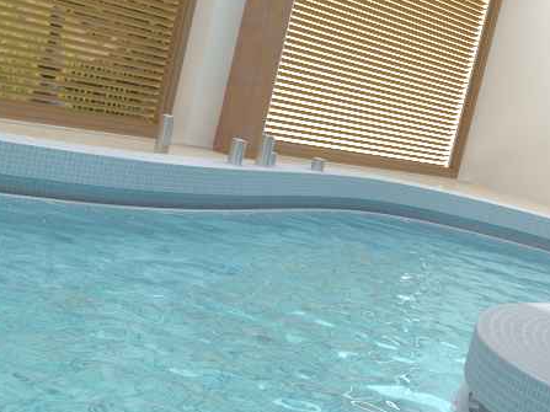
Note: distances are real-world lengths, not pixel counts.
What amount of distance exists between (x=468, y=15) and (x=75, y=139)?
6.97 m

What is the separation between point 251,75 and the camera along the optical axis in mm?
9890

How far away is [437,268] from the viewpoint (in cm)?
791

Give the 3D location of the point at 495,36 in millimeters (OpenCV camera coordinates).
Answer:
(2835, -2190, 13898)

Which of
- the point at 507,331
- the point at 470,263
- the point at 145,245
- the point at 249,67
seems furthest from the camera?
the point at 249,67

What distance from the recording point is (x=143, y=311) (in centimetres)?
479

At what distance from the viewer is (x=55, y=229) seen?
20.2 ft

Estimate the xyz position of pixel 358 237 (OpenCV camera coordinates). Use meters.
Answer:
(0.66, 0.25, 8.54)

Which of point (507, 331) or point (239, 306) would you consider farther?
point (239, 306)

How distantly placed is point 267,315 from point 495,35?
9.52 meters

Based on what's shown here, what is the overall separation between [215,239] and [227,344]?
249cm

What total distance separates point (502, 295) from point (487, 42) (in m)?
7.12

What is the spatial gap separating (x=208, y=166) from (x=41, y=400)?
15.1 feet

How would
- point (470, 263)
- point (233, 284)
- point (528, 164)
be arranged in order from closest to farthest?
point (233, 284) < point (470, 263) < point (528, 164)

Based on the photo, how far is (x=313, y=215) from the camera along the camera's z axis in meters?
9.22

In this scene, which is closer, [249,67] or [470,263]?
[470,263]

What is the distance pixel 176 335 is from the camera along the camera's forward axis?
4529 mm

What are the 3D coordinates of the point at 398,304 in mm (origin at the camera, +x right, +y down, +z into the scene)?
(707, 566, 6231)

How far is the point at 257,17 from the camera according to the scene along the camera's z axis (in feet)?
32.4

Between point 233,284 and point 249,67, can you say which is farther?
point 249,67

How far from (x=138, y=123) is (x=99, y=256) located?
4.13 metres

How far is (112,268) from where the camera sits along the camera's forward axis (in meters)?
5.49

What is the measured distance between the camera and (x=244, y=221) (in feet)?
26.2
